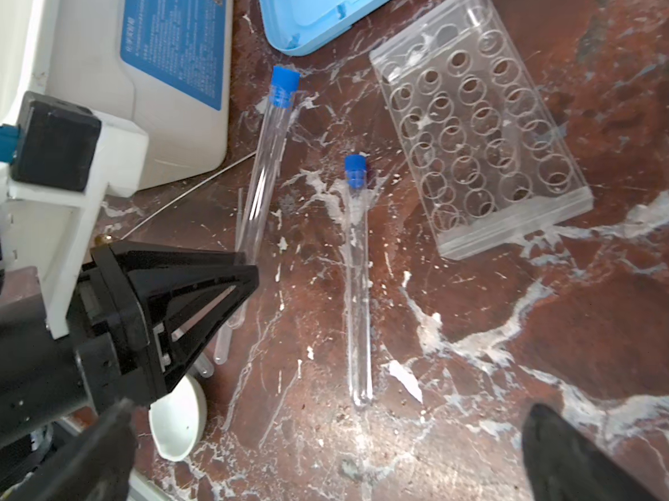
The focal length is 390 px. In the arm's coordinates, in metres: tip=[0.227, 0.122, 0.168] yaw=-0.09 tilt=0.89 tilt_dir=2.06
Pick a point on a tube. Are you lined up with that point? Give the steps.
Tube: pixel (358, 293)
Spot straight below the gripper: (476, 348)
Error right in the image ≈ -0.076 m
Error up in the image ≈ 0.030 m
Image right, in the arm's axes = (cos(yaw), sin(yaw)) = (cos(-0.09), sin(-0.09)) = (0.996, -0.090)
Image up, in the arm's axes = (-sin(yaw), cos(yaw)) = (0.090, 0.996)
Move = error right · image right + error up · image up = -0.076 · (0.996, -0.090) + 0.030 · (0.090, 0.996) = (-0.073, 0.037) m
Target = tip + move = (0.227, 0.122) + (-0.073, 0.037) = (0.154, 0.159) m
Length of the move = √((-0.073)² + 0.037²) = 0.082 m
Lined up (within 0.02 m)? 0.082 ≥ 0.02, so no
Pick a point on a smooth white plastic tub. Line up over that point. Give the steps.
Smooth white plastic tub: pixel (34, 14)
Spot straight below the gripper: (476, 348)
Error right in the image ≈ -0.188 m
Error up in the image ≈ 0.180 m
Image right, in the arm's axes = (cos(yaw), sin(yaw)) = (cos(-0.09), sin(-0.09)) = (0.996, -0.090)
Image up, in the arm's axes = (-sin(yaw), cos(yaw)) = (0.090, 0.996)
Move = error right · image right + error up · image up = -0.188 · (0.996, -0.090) + 0.180 · (0.090, 0.996) = (-0.171, 0.196) m
Target = tip + move = (0.227, 0.122) + (-0.171, 0.196) = (0.056, 0.318) m
Length of the move = √((-0.171)² + 0.196²) = 0.260 m
Lined up already (within 0.02 m)? 0.260 ≥ 0.02, so no
